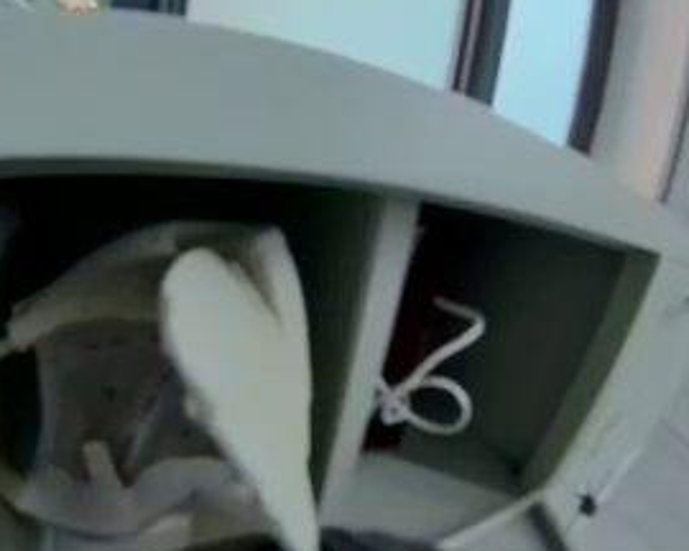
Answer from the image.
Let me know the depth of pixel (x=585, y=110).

Roughly 134.0 centimetres.

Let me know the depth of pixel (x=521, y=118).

Roughly 120.4 centimetres.

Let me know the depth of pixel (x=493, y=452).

Roughly 37.0 centimetres.

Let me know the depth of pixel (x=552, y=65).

Roughly 121.3 centimetres.

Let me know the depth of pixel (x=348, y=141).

Roughly 9.6 centimetres.

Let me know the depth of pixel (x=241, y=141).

Roughly 8.3 centimetres.

